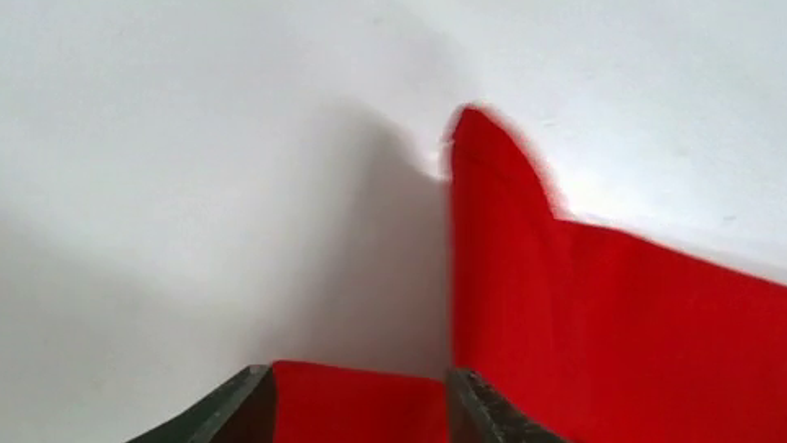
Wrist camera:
The sideways correction needed to align the end effector with the trousers at (639, 332) is 12.0 centimeters to the right.
The axial distance from the jaws to the trousers at (639, 332) is 8.6 centimeters.
